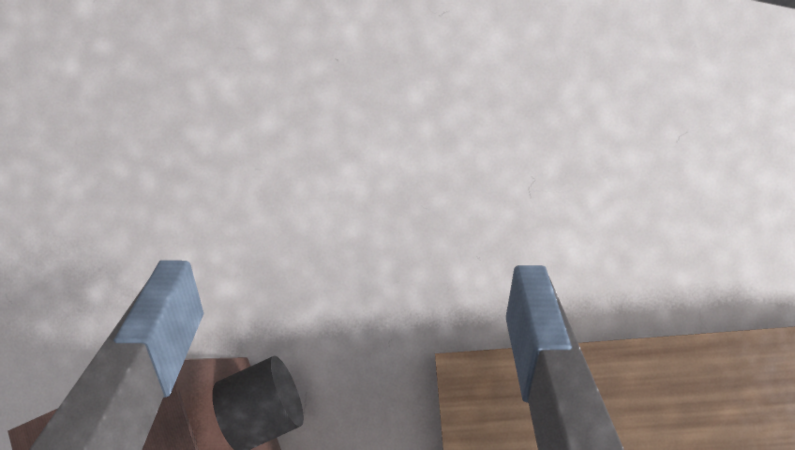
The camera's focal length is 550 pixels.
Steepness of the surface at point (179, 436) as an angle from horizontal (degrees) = 0
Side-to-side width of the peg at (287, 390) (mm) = 22
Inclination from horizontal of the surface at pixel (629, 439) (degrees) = 0
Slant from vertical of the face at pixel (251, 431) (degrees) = 52
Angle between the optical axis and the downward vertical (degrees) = 14
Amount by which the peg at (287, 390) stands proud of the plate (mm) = 18
